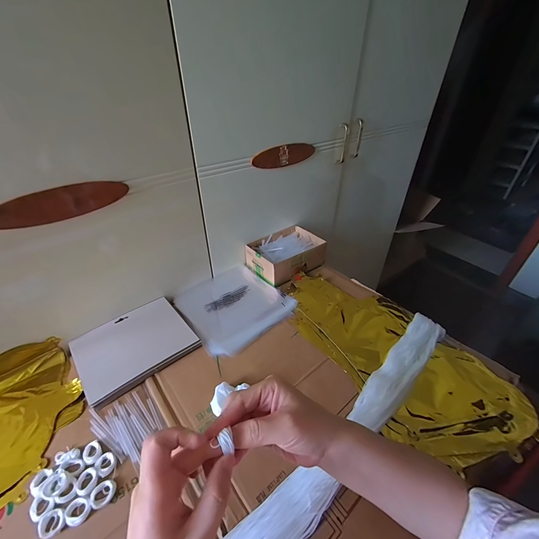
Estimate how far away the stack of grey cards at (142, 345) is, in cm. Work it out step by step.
Endpoints: (79, 379), (182, 317)
Real size ~ 23.0 cm
Size in pixels = sqrt((182 - 79)**2 + (379 - 317)**2) = 120 px
Focal length ~ 270 px
Distance from the camera = focal length * real size / size in pixels = 270 * 23.0 / 120 = 51.8 cm
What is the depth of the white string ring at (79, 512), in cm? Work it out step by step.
Endpoints: (77, 497), (77, 526)
Real size ~ 3.5 cm
Size in pixels = 526 - 497 = 29 px
Distance from the camera = focal length * real size / size in pixels = 270 * 3.5 / 29 = 32.6 cm
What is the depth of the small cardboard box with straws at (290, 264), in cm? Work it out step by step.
Endpoints: (252, 270), (325, 240)
Real size ~ 21.4 cm
Size in pixels = sqrt((325 - 252)**2 + (270 - 240)**2) = 79 px
Distance from the camera = focal length * real size / size in pixels = 270 * 21.4 / 79 = 73.1 cm
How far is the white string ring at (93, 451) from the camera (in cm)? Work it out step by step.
Endpoints: (82, 459), (101, 446)
Real size ~ 3.2 cm
Size in pixels = sqrt((101 - 82)**2 + (459 - 446)**2) = 23 px
Distance from the camera = focal length * real size / size in pixels = 270 * 3.2 / 23 = 37.6 cm
